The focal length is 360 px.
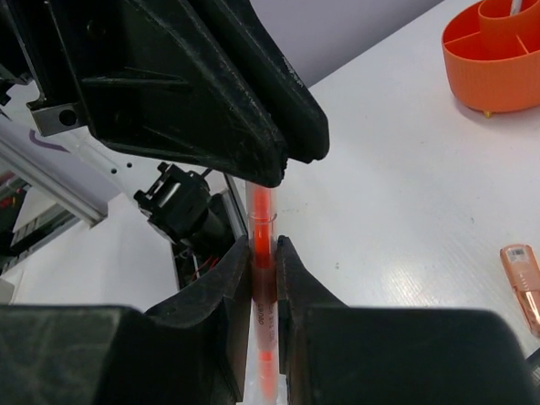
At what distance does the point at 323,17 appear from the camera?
0.682 metres

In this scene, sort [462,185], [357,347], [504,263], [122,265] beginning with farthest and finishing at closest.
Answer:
[122,265], [462,185], [504,263], [357,347]

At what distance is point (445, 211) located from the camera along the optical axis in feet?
1.342

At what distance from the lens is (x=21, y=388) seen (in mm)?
31

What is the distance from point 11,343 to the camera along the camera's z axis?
33 mm

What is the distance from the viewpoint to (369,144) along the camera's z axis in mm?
534

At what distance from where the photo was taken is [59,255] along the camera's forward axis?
0.768 meters

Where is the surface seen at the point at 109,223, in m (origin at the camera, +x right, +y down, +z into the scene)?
(-0.334, 0.044, 0.748)

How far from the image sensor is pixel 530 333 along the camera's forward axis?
302 mm

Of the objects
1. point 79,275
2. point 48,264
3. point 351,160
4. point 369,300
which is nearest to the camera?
point 369,300

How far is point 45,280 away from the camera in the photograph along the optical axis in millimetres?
733

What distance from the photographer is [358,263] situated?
0.423 meters

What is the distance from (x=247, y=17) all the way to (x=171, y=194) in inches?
14.40

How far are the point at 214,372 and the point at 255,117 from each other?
2.31 inches

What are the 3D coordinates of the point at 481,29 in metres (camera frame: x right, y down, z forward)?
(0.252, -0.207, 0.415)

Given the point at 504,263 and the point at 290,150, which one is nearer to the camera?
the point at 290,150

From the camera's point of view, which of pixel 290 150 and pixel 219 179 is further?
pixel 219 179

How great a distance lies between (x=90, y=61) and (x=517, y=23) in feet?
1.477

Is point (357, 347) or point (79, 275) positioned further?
point (79, 275)

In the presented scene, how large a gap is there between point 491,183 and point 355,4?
0.469 m

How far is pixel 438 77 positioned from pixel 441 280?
0.348 metres

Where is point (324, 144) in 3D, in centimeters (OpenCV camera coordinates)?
(1.5, -1.6, 9.7)

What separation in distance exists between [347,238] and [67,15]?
390 mm
